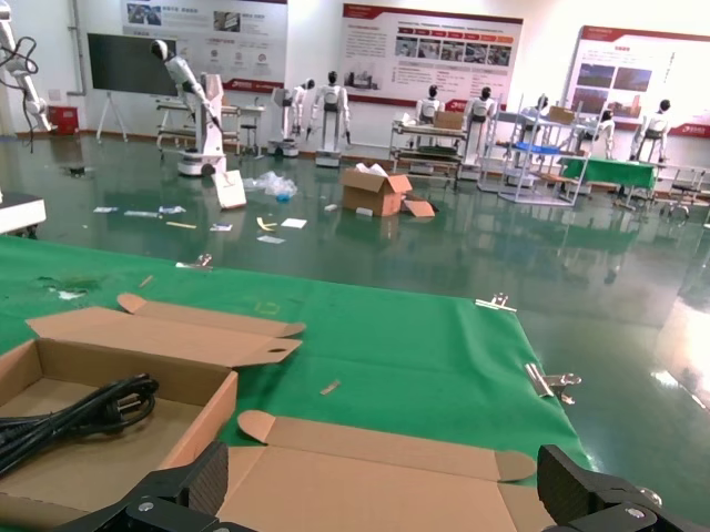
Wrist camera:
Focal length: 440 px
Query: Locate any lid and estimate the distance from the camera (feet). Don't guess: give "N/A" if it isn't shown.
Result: <422, 472>, 1.4 feet
